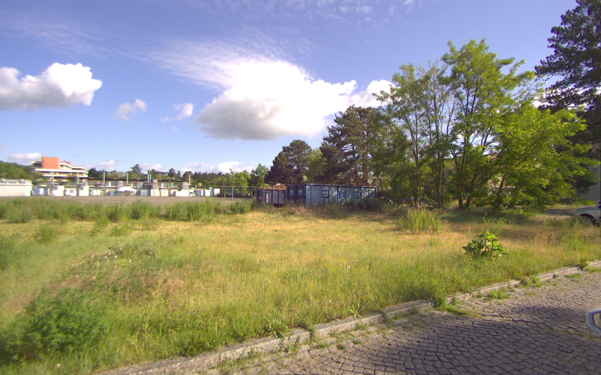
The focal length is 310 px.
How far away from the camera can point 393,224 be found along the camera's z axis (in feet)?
40.6

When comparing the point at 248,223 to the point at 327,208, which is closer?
the point at 248,223

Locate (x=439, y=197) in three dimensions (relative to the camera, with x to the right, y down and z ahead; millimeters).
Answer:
(8505, 428, 19204)

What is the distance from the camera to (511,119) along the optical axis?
16.6 meters

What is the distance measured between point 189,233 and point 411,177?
46.2 ft

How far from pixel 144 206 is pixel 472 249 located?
43.3ft

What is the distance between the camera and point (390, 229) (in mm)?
11548

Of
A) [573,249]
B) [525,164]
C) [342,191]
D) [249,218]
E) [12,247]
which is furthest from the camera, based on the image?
[342,191]

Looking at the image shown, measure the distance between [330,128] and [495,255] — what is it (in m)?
56.3

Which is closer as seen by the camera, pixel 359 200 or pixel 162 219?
pixel 162 219

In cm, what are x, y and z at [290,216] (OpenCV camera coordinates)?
(-63, 125, 1502)

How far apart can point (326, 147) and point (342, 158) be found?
3.99 m

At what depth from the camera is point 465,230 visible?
10278 mm

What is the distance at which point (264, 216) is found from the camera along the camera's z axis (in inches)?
590

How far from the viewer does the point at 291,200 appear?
1853 cm

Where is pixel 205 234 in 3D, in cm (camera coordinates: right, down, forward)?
(-295, 131, 931)

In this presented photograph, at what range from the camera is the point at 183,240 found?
8.06 meters

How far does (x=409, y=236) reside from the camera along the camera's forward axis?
384 inches

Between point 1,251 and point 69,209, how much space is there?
8932 millimetres

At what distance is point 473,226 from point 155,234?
11790mm

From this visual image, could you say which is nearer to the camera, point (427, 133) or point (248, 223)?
point (248, 223)

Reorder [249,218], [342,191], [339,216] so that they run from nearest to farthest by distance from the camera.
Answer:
[249,218] < [339,216] < [342,191]

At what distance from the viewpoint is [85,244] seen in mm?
7365
